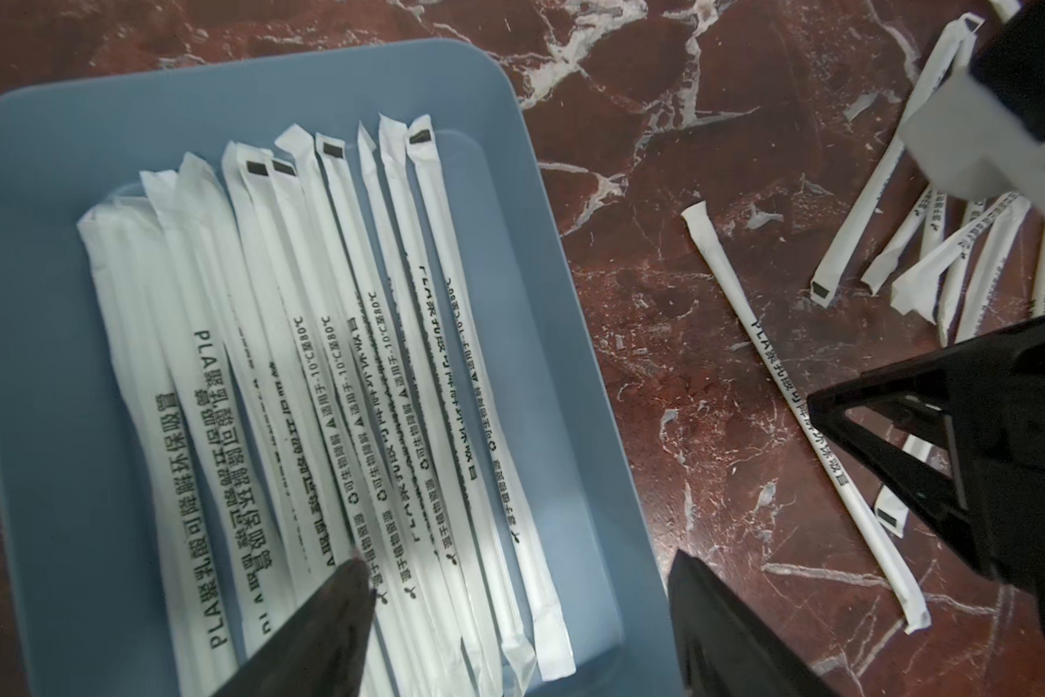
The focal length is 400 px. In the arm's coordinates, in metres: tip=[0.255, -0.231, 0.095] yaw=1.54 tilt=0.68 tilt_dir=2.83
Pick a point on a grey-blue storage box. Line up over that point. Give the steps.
Grey-blue storage box: pixel (57, 143)
Where the gripper would land: (483, 510)
Gap right in the image ≈ -0.152 m
Gap up in the image ≈ 0.124 m
Image right, in the arm's axes = (cos(yaw), sin(yaw)) = (cos(1.54), sin(1.54)) = (0.031, 1.000)
Image up, in the arm's axes = (-sin(yaw), cos(yaw)) = (-1.000, 0.031)
Move = gap right · image right + gap up · image up = -0.152 · (0.031, 1.000) + 0.124 · (-1.000, 0.031) = (-0.129, -0.148) m
Goal = tip + move = (0.255, -0.231) + (-0.129, -0.148) = (0.126, -0.379) m
Distance to move = √((-0.129)² + (-0.148)²) = 0.196 m
Lined up already (within 0.02 m)? 0.196 ≥ 0.02, so no
